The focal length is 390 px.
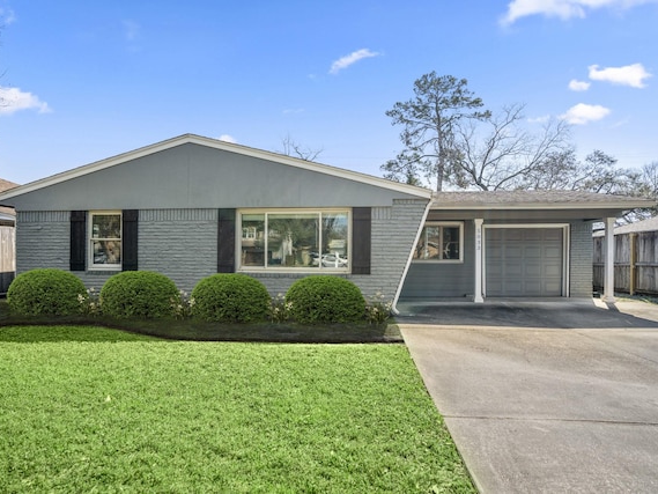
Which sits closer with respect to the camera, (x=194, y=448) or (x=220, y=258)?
(x=194, y=448)

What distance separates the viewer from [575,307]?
10100mm

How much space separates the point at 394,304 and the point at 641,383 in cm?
483

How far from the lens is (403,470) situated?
2711 millimetres

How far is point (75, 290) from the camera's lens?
28.1 feet

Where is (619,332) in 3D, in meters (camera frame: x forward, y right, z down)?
(7.41, 5.50, 1.62)

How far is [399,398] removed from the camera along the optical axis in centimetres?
399

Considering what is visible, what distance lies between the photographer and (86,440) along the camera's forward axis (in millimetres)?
3066

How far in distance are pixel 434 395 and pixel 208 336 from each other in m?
4.23

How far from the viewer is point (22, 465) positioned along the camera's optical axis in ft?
8.91

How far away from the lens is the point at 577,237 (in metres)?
11.7

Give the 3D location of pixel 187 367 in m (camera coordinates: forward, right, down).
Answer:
(4.98, -1.82, 1.55)

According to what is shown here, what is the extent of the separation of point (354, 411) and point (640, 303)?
1123cm

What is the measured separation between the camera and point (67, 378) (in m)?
4.50

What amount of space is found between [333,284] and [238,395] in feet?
13.5

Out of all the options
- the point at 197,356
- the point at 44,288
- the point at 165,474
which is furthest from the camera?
the point at 44,288

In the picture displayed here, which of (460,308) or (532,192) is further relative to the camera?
(532,192)

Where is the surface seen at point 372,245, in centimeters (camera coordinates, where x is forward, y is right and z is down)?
(887, 100, -3)

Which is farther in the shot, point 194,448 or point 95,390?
point 95,390

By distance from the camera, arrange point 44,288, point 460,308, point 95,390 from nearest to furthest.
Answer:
point 95,390 < point 44,288 < point 460,308

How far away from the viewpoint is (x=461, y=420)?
357cm

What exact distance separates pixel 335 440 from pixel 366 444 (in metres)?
0.24

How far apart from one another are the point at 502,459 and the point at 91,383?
423 centimetres
